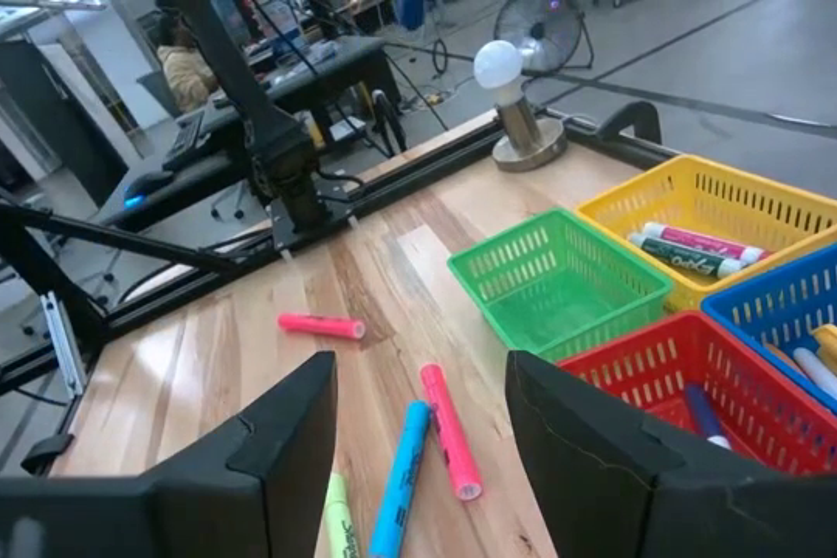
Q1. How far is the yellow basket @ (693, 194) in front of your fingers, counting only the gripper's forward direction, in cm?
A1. 33.5 cm.

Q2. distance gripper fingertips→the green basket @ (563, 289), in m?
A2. 0.370 m.

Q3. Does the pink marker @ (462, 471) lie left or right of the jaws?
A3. Right.

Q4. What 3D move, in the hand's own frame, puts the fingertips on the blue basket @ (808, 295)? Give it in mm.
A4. Right by 251 mm, down by 58 mm, forward by 183 mm.

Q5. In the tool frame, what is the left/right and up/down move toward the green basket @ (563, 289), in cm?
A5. Right by 15.6 cm, down by 10.7 cm.

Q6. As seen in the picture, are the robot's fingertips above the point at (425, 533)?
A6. Yes.

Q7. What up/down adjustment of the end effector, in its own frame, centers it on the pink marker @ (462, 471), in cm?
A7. Down by 17.2 cm.

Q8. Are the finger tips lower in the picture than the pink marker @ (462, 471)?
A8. No.

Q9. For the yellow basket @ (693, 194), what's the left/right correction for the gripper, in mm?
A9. Right by 265 mm.

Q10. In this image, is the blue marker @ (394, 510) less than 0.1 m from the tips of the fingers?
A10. No.

